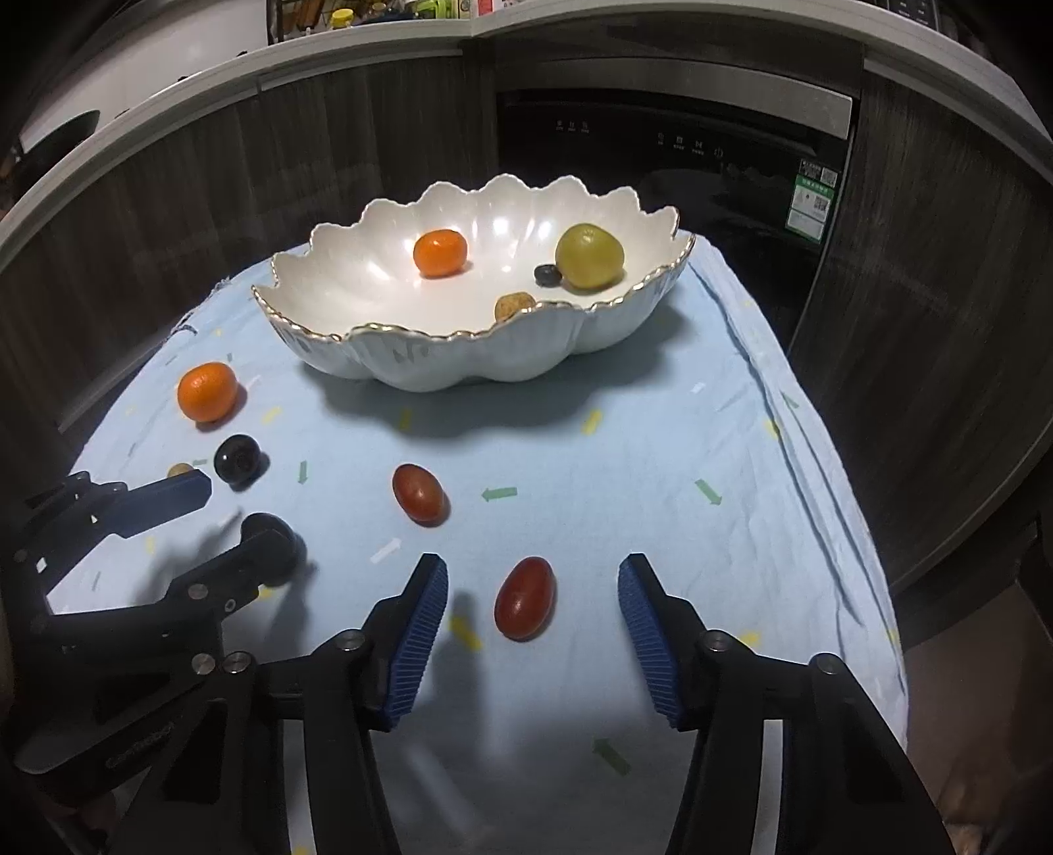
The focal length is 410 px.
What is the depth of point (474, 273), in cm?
30.4
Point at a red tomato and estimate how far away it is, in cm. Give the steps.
Position in the image: (524, 597)
Endpoints: (499, 590), (555, 608)
Size in pixels = √((555 − 499)² + (608 − 590)²) = 59 px
Physical size ≈ 2.0 cm
Distance from the camera = focal length × physical size / size in pixels = 410 × 2.0 / 59 = 13.9 cm
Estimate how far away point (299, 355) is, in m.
0.182
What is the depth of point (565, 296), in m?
0.270
